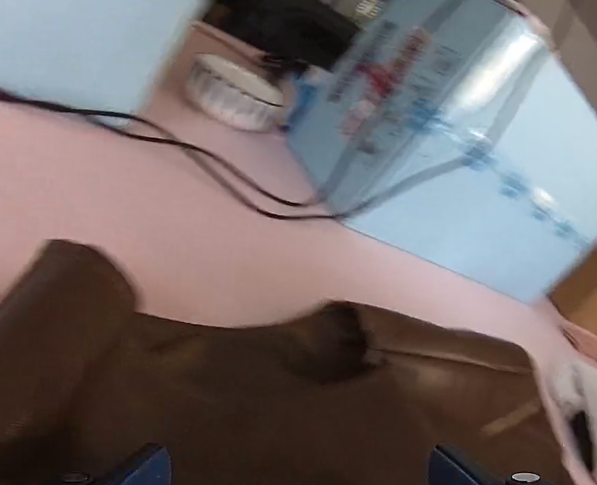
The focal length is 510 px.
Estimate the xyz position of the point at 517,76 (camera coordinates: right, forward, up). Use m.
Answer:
(0.213, 0.457, 0.172)

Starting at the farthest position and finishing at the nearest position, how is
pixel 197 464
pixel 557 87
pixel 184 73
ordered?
pixel 184 73 → pixel 557 87 → pixel 197 464

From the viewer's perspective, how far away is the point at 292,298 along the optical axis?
35.2cm

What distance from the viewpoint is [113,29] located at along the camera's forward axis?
13.34 inches

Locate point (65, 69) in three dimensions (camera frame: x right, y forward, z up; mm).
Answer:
(-173, 345, 137)

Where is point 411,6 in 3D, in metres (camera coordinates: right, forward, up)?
(0.122, 0.517, 0.266)

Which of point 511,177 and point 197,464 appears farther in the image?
point 511,177

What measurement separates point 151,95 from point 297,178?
0.584ft

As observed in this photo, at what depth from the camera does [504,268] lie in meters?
0.688

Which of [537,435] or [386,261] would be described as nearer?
[537,435]

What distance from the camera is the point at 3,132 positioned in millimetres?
297

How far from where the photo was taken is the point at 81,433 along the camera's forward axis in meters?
0.158

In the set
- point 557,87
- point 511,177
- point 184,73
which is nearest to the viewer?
point 557,87

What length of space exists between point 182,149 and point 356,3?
299.6 cm

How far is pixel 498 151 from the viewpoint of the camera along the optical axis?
52.1cm

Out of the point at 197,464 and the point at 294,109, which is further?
the point at 294,109

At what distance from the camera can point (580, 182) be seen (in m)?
0.614

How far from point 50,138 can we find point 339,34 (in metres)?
0.676

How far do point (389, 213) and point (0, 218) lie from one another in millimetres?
390

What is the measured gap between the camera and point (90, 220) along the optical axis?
0.283 meters

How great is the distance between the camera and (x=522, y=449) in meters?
0.330

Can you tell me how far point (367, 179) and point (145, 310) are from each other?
1.015ft

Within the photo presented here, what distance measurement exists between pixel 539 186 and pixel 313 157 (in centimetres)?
28.1
